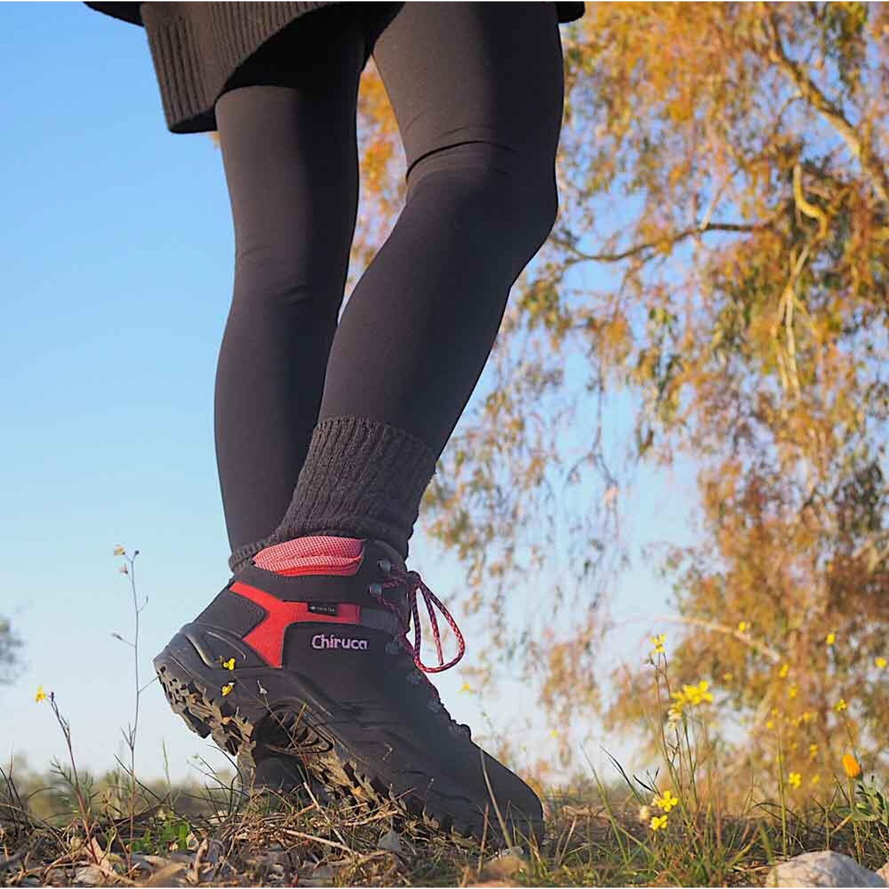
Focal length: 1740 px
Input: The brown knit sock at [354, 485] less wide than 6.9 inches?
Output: yes
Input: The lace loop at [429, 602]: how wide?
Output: 1.3 inches
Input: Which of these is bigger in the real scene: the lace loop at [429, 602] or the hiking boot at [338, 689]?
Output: the hiking boot
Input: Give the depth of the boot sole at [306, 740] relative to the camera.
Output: 43.7 inches
